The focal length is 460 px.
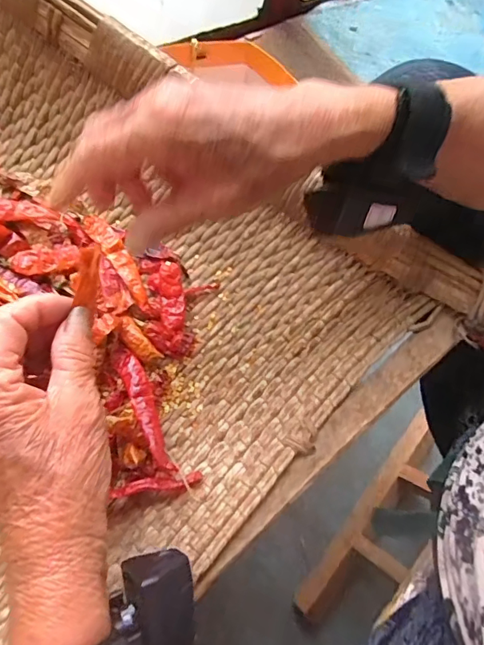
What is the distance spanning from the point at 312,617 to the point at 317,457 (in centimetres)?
44.1

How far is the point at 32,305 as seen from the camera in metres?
0.216

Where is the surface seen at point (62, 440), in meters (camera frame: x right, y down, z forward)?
(-0.078, 0.050, 0.197)

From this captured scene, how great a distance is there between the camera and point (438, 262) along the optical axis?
1.064ft

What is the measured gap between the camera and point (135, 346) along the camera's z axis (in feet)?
1.058

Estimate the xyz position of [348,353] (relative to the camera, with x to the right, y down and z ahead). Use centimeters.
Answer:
(7.2, 2.0, 33.2)

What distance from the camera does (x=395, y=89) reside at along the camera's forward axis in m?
0.229

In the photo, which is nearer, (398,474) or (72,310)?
(72,310)

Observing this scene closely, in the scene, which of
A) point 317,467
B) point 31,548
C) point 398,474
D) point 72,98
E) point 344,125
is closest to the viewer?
point 31,548

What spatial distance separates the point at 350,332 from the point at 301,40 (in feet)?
2.945

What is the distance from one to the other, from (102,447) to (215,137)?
149mm

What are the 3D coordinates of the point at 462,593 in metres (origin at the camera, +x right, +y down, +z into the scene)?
(0.131, 0.161, 0.314)

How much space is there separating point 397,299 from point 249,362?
0.113 m

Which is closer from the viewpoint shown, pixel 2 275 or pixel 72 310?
pixel 72 310

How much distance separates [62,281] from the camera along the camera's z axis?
1.073ft

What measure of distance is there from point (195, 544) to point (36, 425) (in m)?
0.138

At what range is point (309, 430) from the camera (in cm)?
31.2

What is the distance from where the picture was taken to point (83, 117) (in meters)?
0.353

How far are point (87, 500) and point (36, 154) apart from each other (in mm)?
302

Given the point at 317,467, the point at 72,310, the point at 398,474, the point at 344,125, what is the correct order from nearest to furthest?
the point at 344,125
the point at 72,310
the point at 317,467
the point at 398,474

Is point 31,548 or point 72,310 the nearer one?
point 31,548

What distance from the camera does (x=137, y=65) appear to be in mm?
313

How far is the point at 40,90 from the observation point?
13.92 inches
